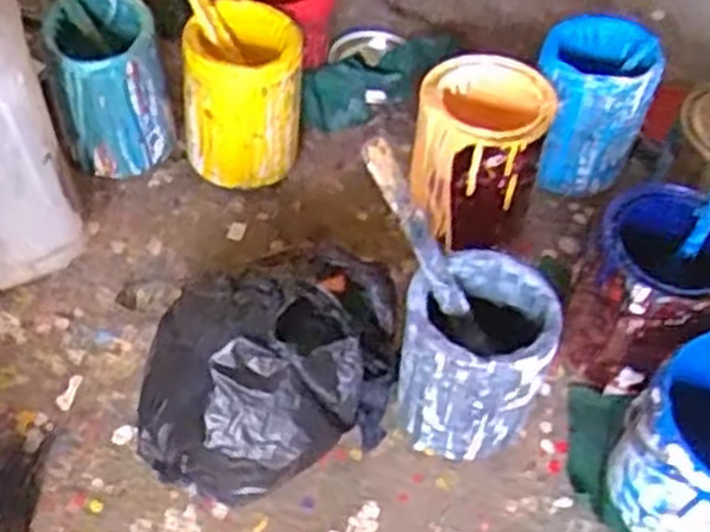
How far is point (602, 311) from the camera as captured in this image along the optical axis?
0.683 m

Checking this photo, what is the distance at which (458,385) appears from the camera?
0.615 metres

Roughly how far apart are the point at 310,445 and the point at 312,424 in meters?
0.016

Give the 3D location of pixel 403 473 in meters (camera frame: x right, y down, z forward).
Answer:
(0.036, 0.154, 0.689)

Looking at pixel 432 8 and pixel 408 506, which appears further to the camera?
pixel 432 8

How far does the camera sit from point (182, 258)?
2.580ft

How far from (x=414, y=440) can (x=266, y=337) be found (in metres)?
0.153

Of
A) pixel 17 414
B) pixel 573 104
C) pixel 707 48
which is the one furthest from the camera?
pixel 707 48

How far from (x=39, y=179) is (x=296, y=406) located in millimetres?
255

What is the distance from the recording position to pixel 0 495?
0.655 m

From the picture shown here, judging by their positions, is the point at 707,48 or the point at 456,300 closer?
the point at 456,300

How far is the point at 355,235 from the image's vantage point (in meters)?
0.817

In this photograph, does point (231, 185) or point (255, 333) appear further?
point (231, 185)

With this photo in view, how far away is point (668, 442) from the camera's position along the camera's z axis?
583 millimetres

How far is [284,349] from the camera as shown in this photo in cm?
61.3

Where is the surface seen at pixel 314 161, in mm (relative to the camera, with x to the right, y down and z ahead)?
(-38, -97, 868)

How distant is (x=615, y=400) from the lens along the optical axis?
2.353 ft

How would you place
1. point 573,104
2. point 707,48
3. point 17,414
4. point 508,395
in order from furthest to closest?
1. point 707,48
2. point 573,104
3. point 17,414
4. point 508,395

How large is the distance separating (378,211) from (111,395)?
285mm

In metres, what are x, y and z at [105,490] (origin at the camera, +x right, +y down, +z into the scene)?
(-0.179, 0.161, 0.661)

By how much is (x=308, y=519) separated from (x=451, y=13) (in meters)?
0.581

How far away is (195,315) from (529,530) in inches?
11.21

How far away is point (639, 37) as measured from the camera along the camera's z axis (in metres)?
0.802
